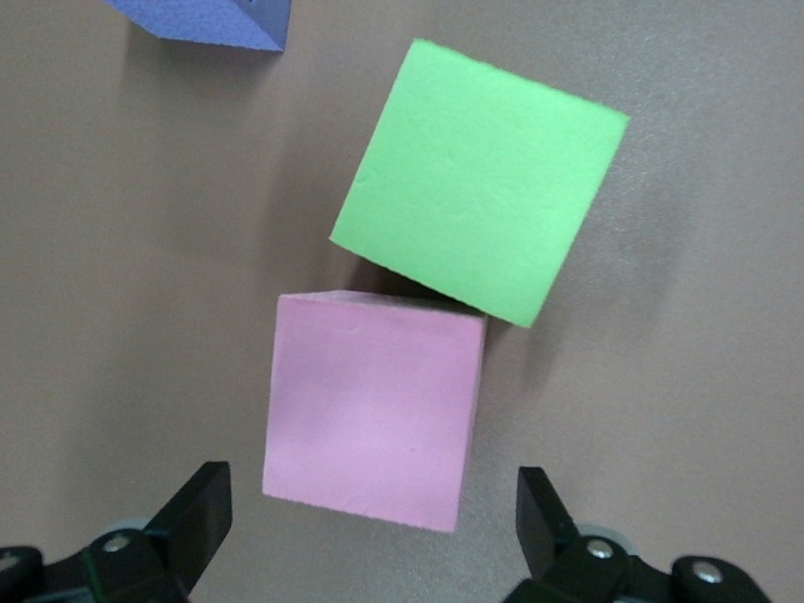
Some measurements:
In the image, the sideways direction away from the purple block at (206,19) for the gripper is right.
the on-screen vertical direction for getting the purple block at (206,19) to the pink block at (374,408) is down
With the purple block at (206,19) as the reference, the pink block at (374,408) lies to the right in the picture.
